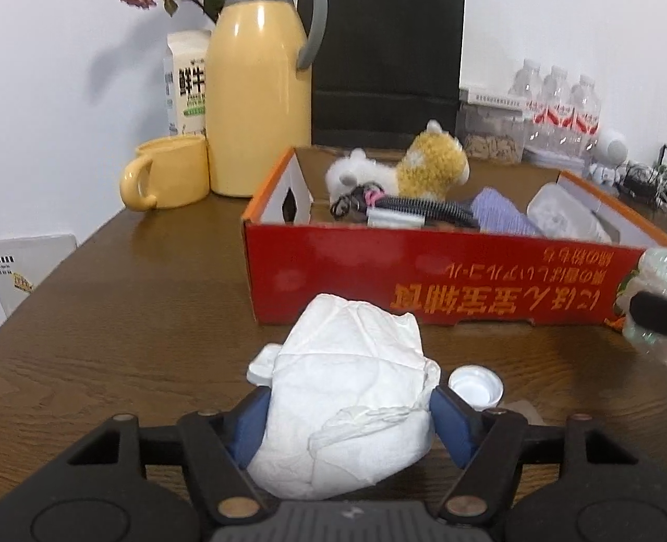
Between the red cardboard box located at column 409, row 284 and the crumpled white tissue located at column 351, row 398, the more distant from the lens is the red cardboard box.
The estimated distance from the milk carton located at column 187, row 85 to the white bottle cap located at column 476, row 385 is 52.2 centimetres.
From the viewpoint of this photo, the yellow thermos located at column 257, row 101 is 42.2 centimetres away.
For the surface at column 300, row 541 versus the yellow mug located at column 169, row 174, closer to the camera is the surface at column 300, row 541.
